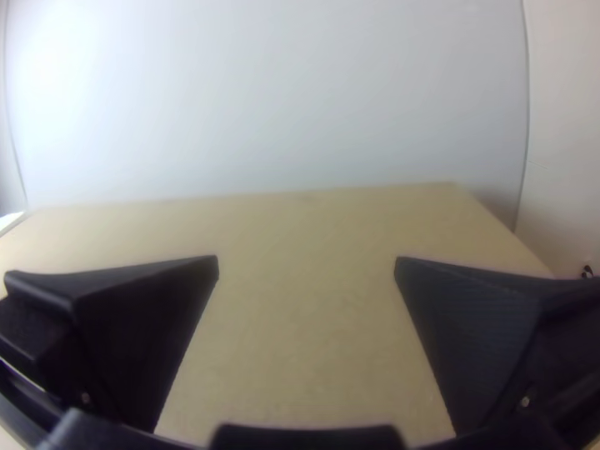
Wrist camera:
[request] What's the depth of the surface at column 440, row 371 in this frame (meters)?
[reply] Roughly 0.074 m
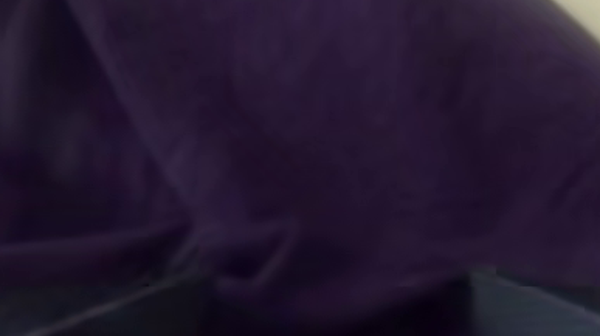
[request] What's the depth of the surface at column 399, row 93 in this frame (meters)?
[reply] Roughly 0.171 m
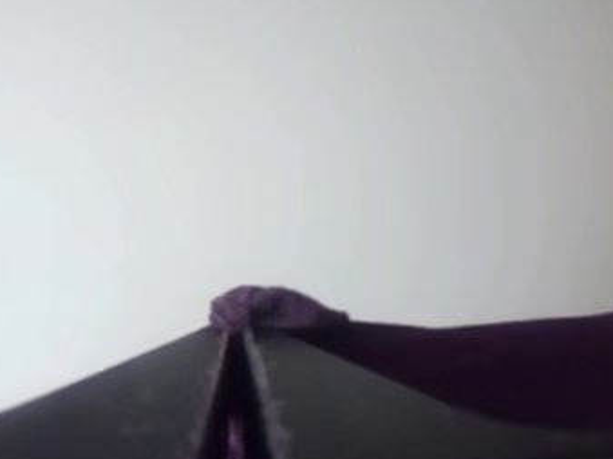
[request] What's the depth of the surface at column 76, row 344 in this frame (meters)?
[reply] Roughly 0.777 m
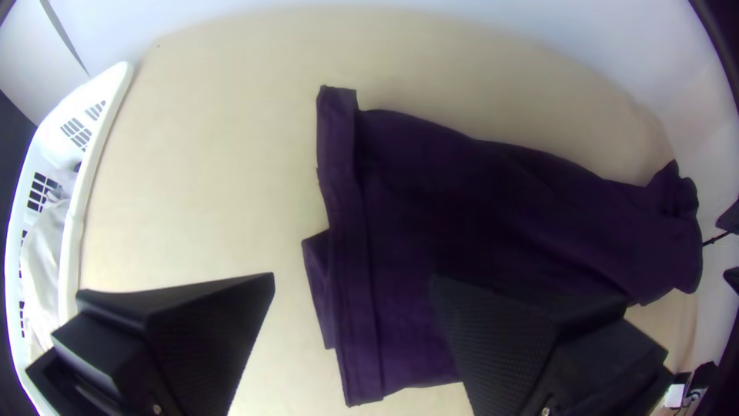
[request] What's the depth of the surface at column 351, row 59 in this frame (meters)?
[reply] Roughly 0.225 m
